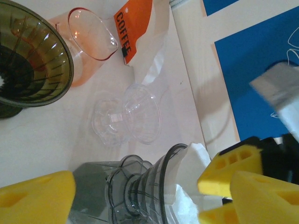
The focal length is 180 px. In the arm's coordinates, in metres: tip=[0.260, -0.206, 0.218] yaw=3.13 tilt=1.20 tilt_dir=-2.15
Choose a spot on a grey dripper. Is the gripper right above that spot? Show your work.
Grey dripper: at (135, 196)
Spot straight below the gripper: (3, 192)
Error right in the picture ≈ 0.089 m
Error up in the picture ≈ -0.004 m
Picture right, in the arm's axes = (cos(yaw), sin(yaw)) = (cos(3.13), sin(3.13)) = (-1.000, 0.012)
Picture up, in the arm's axes = (-sin(yaw), cos(yaw)) = (-0.012, -1.000)
Move = error right * picture right + error up * picture up = 0.089 * (-1.000, 0.012) + (-0.004) * (-0.012, -1.000) = (-0.089, 0.005) m
New position = tip + move = (0.260, -0.206) + (-0.089, 0.005) = (0.171, -0.201) m
Distance to move = sqrt((-0.089)^2 + 0.005^2) = 0.089 m
Lined up (within 0.02 m)? 0.089 >= 0.02, so no
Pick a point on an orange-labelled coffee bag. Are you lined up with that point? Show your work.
Orange-labelled coffee bag: at (133, 25)
Spot straight below the gripper: (3, 192)
Error right in the picture ≈ 0.118 m
Error up in the picture ≈ 0.333 m
Picture right, in the arm's axes = (cos(yaw), sin(yaw)) = (cos(3.13), sin(3.13)) = (-1.000, 0.012)
Picture up, in the arm's axes = (-sin(yaw), cos(yaw)) = (-0.012, -1.000)
Move = error right * picture right + error up * picture up = 0.118 * (-1.000, 0.012) + 0.333 * (-0.012, -1.000) = (-0.122, -0.332) m
New position = tip + move = (0.260, -0.206) + (-0.122, -0.332) = (0.138, -0.538) m
Distance to move = sqrt((-0.122)^2 + (-0.332)^2) = 0.354 m
Lined up (within 0.02 m)? 0.354 >= 0.02, so no
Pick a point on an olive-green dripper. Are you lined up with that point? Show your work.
Olive-green dripper: at (28, 60)
Spot straight below the gripper: (3, 192)
Error right in the picture ≈ -0.032 m (measured parallel to the ground, though from here the point appears right of the landing spot)
Error up in the picture ≈ 0.143 m
Picture right, in the arm's axes = (cos(yaw), sin(yaw)) = (cos(3.13), sin(3.13)) = (-1.000, 0.012)
Picture up, in the arm's axes = (-sin(yaw), cos(yaw)) = (-0.012, -1.000)
Move = error right * picture right + error up * picture up = -0.032 * (-1.000, 0.012) + 0.143 * (-0.012, -1.000) = (0.030, -0.143) m
New position = tip + move = (0.260, -0.206) + (0.030, -0.143) = (0.290, -0.349) m
Distance to move = sqrt(0.030^2 + (-0.143)^2) = 0.146 m
Lined up (within 0.02 m)? 0.146 >= 0.02, so no
